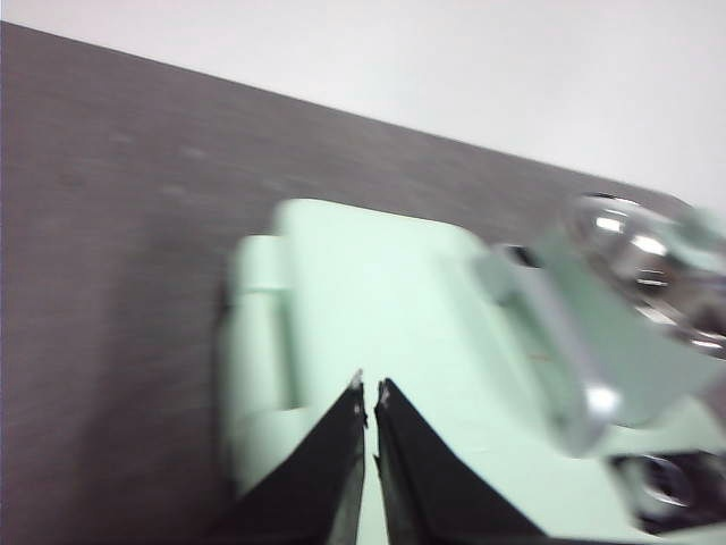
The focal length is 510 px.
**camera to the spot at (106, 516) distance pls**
Somewhere near 248mm.

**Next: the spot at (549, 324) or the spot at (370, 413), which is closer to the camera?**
The spot at (370, 413) is nearer.

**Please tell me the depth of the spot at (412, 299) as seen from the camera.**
Around 318mm.

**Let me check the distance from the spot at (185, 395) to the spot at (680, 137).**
It comes to 957mm.

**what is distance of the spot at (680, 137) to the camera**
I'd say 925mm.

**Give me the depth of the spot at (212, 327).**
It's roughly 355mm from the lens.

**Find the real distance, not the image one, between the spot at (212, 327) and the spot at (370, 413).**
I'd say 158mm.

